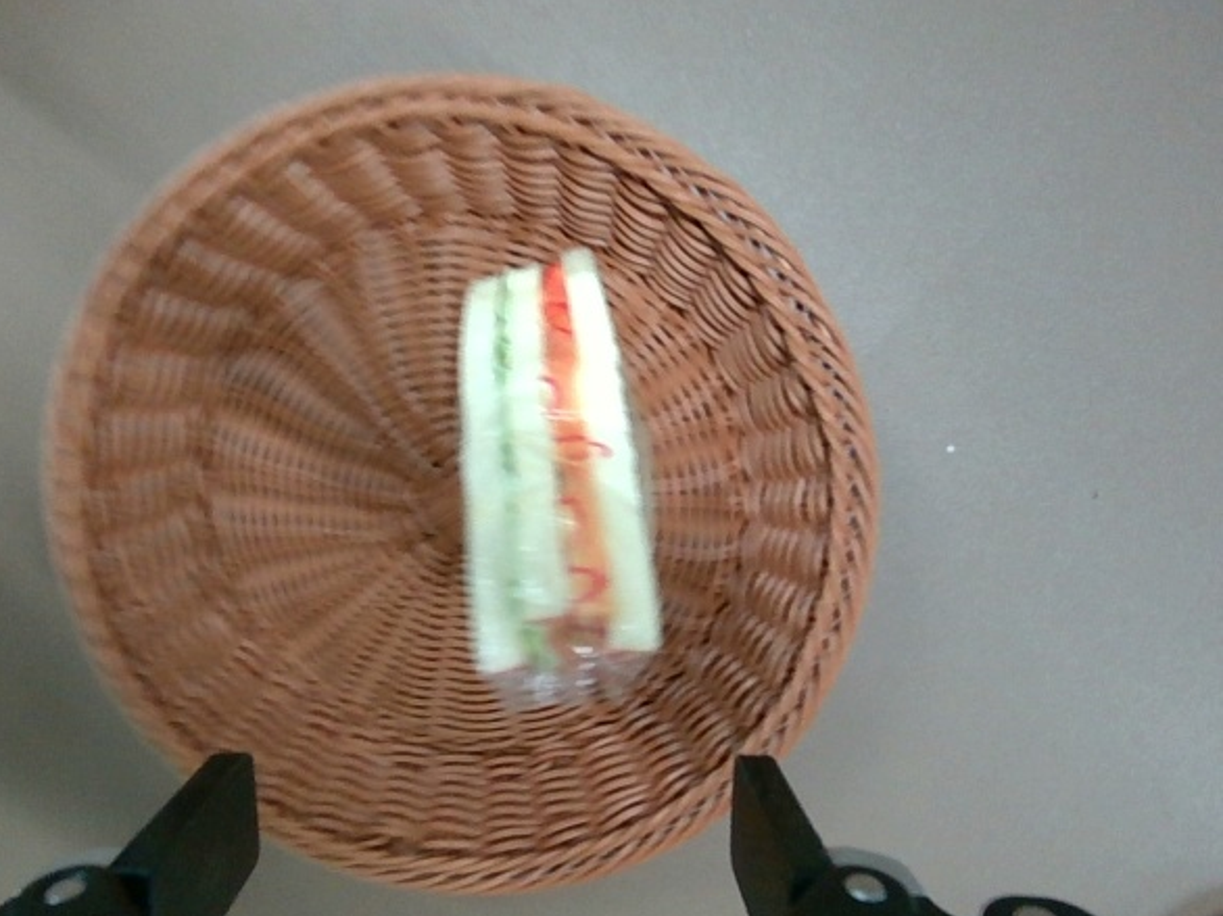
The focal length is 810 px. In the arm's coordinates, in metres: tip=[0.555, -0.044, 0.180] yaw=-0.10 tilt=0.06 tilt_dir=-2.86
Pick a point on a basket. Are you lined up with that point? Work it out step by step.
Basket: at (255, 516)
Spot straight below the gripper: (521, 683)
Offset right in the picture: about -0.120 m
Offset up in the picture: about 0.018 m
Picture right, in the arm's axes = (cos(yaw), sin(yaw)) = (cos(-0.10), sin(-0.10)) = (0.995, -0.100)
Picture up, in the arm's axes = (-sin(yaw), cos(yaw)) = (0.100, 0.995)
Move = offset right * picture right + offset up * picture up = -0.120 * (0.995, -0.100) + 0.018 * (0.100, 0.995) = (-0.118, 0.030) m
Goal = tip + move = (0.555, -0.044) + (-0.118, 0.030) = (0.437, -0.014) m
Length of the move = sqrt((-0.118)^2 + 0.030^2) = 0.122 m
Lined up (within 0.02 m)? 0.122 >= 0.02, so no
